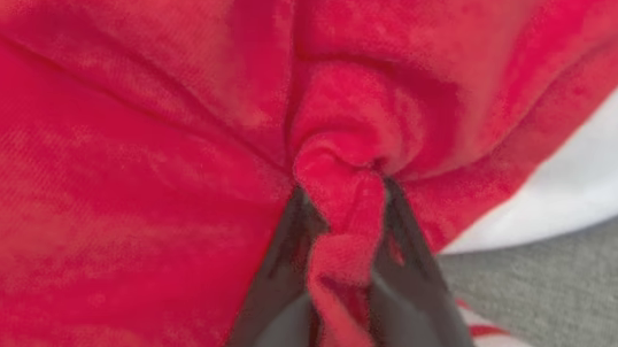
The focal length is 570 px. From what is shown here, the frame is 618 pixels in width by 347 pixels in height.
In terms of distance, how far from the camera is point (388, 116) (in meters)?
0.099

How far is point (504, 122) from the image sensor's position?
0.099 m

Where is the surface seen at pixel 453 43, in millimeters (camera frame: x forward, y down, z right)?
(93, -22, 25)

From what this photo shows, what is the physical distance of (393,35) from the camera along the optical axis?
0.095 meters

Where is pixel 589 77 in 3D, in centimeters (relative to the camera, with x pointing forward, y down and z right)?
(10.1, -1.8, 5.3)

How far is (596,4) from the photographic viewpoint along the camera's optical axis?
0.098 m

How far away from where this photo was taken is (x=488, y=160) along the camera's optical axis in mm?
107

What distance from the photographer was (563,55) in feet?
0.318

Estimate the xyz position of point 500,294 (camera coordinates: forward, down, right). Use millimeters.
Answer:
(111, 25, 39)

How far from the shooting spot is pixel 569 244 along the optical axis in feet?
0.370

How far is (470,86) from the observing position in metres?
0.095

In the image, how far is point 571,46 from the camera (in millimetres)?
97
